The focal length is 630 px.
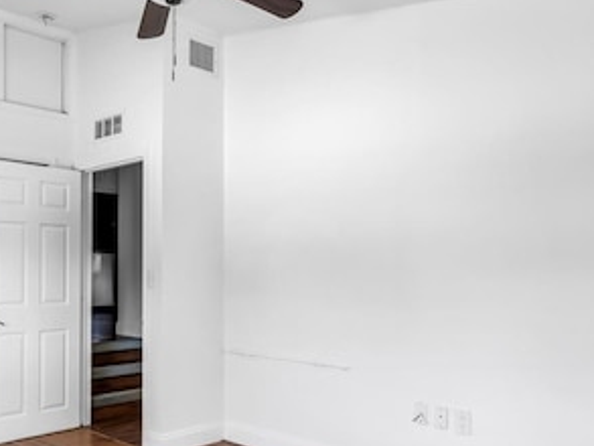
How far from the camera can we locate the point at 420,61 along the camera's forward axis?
4.02 metres

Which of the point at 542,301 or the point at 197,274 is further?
the point at 197,274

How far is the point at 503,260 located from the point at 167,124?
232 cm

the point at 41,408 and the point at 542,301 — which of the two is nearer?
the point at 542,301

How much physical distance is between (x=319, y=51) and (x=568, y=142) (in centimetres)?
169

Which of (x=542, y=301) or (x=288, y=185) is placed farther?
(x=288, y=185)

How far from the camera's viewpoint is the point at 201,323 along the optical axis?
458 centimetres

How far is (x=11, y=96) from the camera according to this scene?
4.56 metres

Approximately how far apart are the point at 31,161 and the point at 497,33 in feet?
10.9

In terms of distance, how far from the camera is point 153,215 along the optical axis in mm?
4364

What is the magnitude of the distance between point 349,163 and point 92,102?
2.10m

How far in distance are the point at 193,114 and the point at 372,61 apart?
1.30 meters

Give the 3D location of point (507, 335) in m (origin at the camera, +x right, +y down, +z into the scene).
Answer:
(1.11, 0.62, 3.63)

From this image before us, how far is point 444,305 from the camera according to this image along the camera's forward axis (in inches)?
151

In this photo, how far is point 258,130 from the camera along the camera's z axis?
4.65 metres

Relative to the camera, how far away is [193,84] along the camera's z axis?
15.1 feet

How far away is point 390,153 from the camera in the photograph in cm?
409

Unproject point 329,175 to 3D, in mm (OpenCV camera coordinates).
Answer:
(191, -313, 4312)

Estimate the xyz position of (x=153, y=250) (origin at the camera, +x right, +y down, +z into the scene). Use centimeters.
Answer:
(-102, 19, 434)

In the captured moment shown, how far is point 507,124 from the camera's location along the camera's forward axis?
3.72 metres

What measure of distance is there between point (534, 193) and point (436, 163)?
22.3 inches
